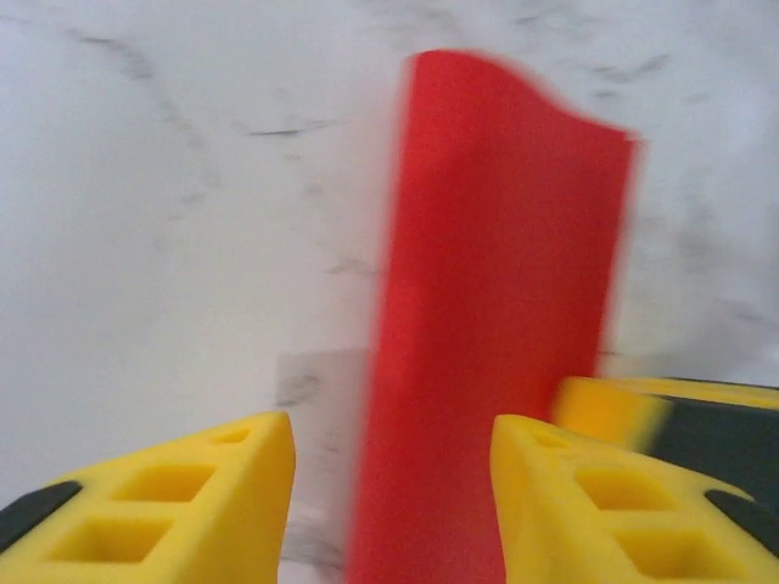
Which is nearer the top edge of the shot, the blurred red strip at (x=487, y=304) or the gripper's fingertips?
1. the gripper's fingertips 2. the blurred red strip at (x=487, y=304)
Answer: 2.
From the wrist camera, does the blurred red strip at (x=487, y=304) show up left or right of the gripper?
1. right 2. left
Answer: 1.
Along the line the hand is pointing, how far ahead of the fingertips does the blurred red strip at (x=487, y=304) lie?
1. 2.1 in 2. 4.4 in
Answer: 1.
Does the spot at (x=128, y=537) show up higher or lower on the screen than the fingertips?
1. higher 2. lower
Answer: 2.
